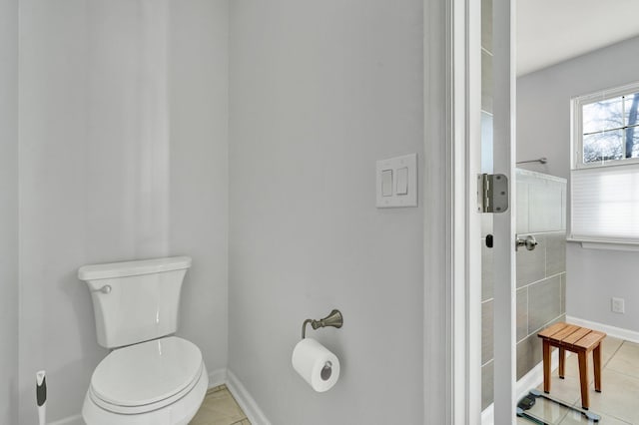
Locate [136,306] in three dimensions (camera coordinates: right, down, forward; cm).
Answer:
(-86, 44, 138)

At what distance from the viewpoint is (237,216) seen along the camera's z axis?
5.47 ft

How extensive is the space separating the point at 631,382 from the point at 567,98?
2.33m

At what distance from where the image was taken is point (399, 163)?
2.35 ft

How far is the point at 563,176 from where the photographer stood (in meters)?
2.79

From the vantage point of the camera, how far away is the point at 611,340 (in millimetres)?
2365

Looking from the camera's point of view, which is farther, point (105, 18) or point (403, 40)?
point (105, 18)

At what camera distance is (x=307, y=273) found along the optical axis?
1064 mm

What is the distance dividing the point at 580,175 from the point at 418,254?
118 inches

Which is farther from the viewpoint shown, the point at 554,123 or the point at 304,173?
the point at 554,123

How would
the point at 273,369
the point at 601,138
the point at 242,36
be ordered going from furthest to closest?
the point at 601,138 > the point at 242,36 > the point at 273,369

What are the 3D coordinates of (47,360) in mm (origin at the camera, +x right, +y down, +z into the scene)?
(-1230, 671, 1327)

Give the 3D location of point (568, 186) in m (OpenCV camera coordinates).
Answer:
(2.33, -0.25, 2.74)

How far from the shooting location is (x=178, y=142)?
5.39ft

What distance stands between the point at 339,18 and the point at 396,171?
549 millimetres

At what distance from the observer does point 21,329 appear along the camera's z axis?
1.27 m

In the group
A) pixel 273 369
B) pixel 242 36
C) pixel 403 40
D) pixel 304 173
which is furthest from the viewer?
pixel 242 36

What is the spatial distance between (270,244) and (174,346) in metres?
0.61

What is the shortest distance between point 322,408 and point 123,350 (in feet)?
2.92

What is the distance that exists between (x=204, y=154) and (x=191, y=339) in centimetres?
108

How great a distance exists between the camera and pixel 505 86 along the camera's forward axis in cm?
68

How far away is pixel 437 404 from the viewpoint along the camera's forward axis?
63 cm

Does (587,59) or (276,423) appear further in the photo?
(587,59)
